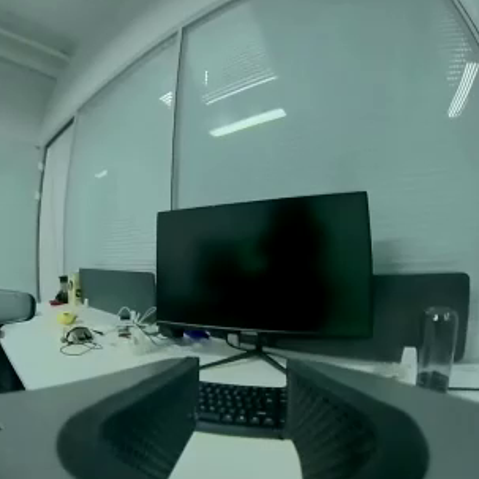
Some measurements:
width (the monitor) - 34 cm
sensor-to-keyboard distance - 38 cm
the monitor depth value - 59 cm
